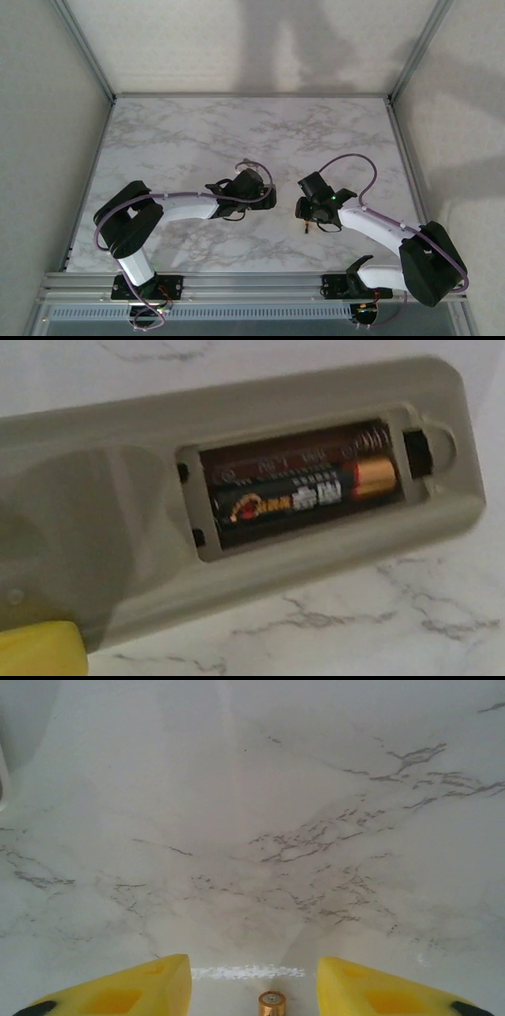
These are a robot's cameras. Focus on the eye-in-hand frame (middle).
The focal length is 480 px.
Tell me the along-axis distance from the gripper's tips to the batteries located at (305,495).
2.4 centimetres from the fingertips.
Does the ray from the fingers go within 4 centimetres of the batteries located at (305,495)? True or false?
True
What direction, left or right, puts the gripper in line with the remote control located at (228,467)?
Going by the photo, left.
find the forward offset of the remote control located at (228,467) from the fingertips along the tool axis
Roughly 2.1 centimetres ahead of the tips.
